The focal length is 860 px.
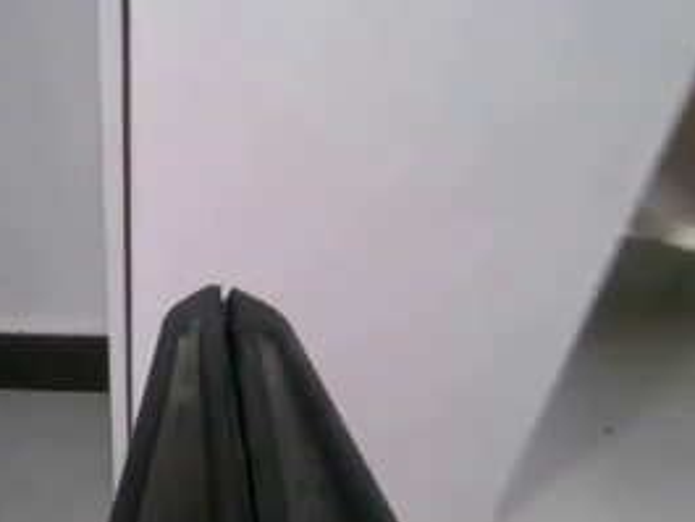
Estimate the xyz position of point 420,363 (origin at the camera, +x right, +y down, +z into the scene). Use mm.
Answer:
(38, 58, 506)

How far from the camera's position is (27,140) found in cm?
69.1

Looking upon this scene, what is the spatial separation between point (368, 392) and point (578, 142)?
176 mm

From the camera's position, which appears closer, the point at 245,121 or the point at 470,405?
the point at 245,121

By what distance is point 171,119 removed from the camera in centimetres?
38.7

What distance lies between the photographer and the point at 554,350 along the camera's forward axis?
0.511 meters

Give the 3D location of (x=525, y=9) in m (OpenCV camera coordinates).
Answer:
(0.067, -0.099, 0.386)

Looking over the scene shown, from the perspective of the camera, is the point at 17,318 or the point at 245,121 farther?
the point at 17,318

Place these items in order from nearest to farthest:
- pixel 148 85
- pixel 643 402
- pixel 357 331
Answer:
pixel 148 85 → pixel 357 331 → pixel 643 402

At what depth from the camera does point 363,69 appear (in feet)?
1.279

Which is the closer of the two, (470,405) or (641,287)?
(470,405)

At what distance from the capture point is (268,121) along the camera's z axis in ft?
1.303

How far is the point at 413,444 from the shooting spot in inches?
21.66

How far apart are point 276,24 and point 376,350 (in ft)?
0.642

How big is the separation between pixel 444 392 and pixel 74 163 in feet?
1.213

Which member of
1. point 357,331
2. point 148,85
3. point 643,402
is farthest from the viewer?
point 643,402

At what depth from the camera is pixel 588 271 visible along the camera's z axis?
18.87 inches

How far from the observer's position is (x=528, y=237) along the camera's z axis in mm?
461

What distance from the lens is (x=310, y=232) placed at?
438 millimetres

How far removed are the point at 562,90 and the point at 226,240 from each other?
6.35 inches

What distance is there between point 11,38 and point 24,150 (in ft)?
0.312

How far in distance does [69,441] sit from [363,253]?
0.457m

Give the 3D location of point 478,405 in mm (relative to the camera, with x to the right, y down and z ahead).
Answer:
(73, 85, 534)
